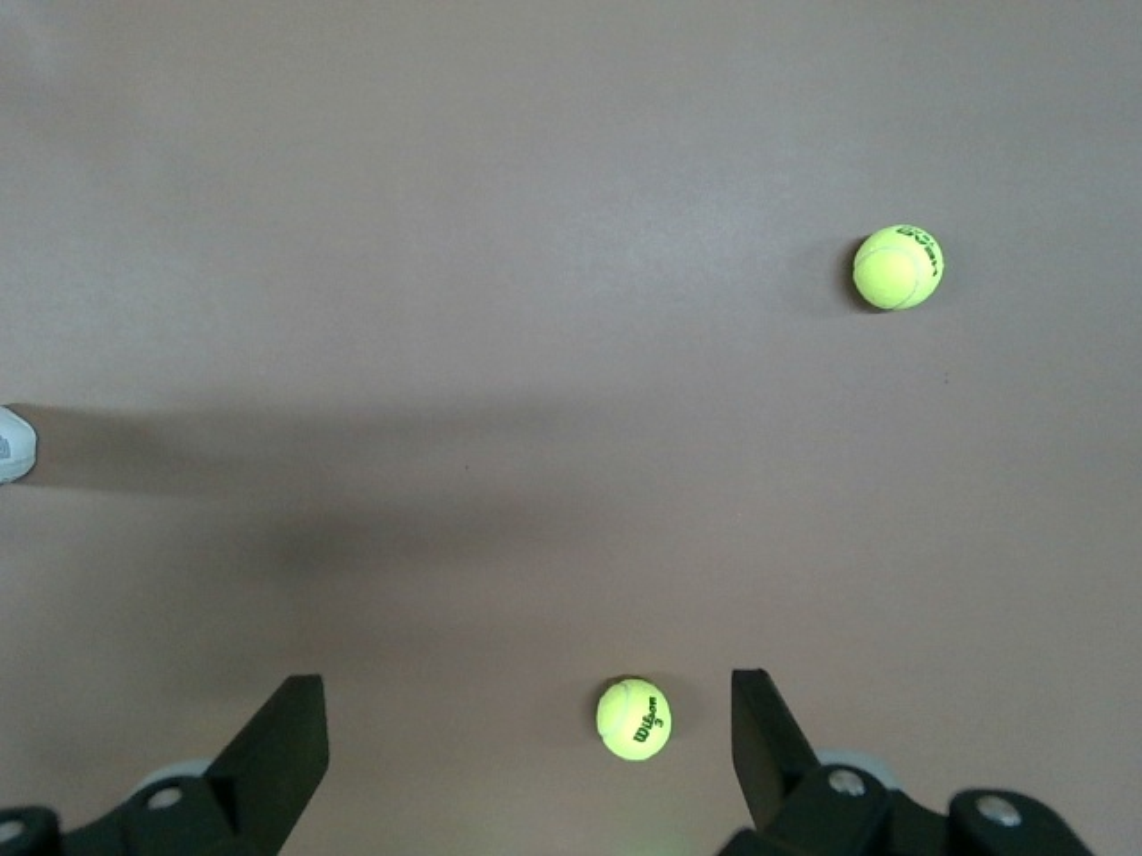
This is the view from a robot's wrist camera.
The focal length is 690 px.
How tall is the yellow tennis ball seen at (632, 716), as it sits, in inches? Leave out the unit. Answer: 2.2
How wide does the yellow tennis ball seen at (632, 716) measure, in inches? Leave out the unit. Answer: 2.6
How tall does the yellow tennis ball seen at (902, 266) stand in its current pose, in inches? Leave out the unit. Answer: 2.4
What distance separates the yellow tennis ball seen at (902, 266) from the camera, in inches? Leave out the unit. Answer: 20.8
